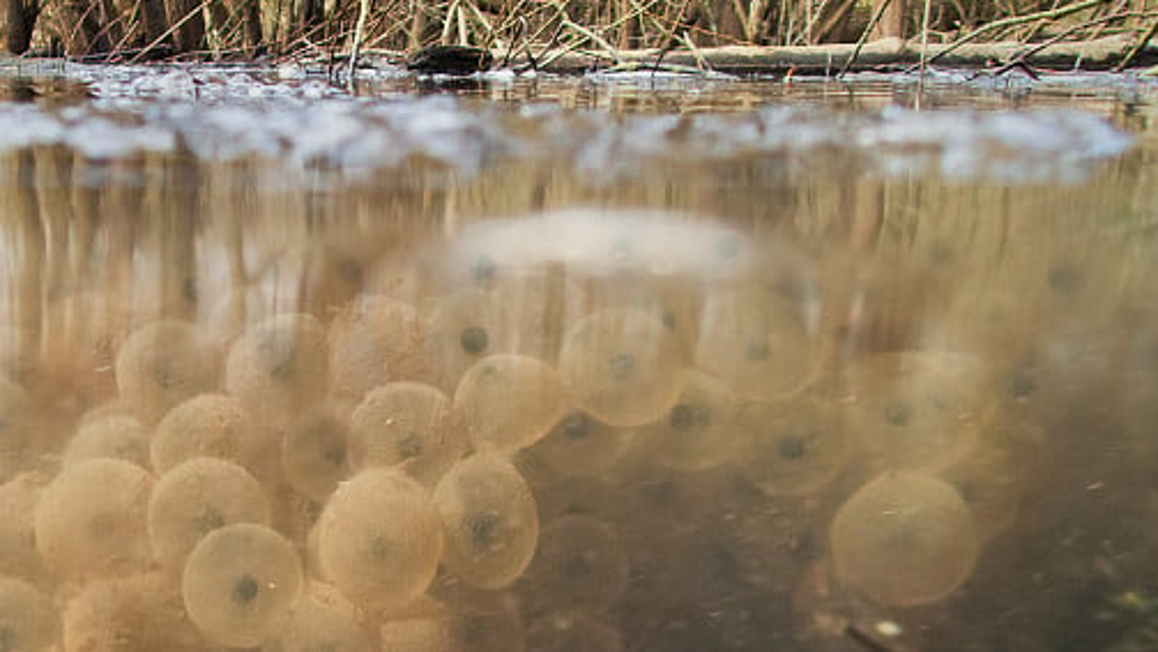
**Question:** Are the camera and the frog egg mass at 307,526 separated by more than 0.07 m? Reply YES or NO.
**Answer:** YES

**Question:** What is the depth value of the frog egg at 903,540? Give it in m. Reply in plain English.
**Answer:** The distance between the lens and the frog egg at 903,540 is 0.105 m.

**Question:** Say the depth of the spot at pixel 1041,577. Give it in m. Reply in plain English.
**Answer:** The distance between the lens and the spot at pixel 1041,577 is 0.101 m.

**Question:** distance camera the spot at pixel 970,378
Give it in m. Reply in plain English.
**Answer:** From where the picture was taken, the spot at pixel 970,378 is about 0.126 m away.

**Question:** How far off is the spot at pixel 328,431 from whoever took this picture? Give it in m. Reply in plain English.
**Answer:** Seen from the camera, the spot at pixel 328,431 lies at a depth of 0.110 m.

